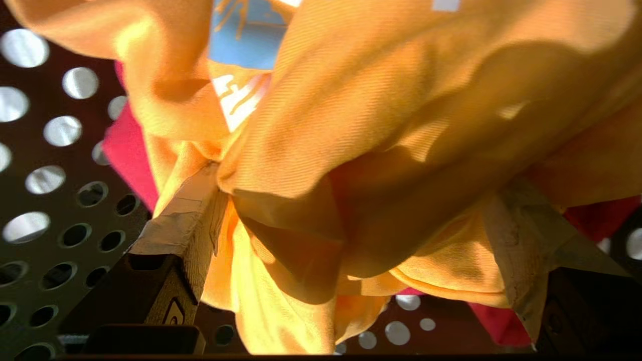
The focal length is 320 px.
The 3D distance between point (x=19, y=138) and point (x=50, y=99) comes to 2 centimeters.
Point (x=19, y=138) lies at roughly 14 centimeters from the camera.
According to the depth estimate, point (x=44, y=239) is 17 centimeters from the camera.
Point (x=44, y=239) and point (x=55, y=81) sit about 8 centimeters from each other.
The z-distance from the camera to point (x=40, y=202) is 16 centimeters.
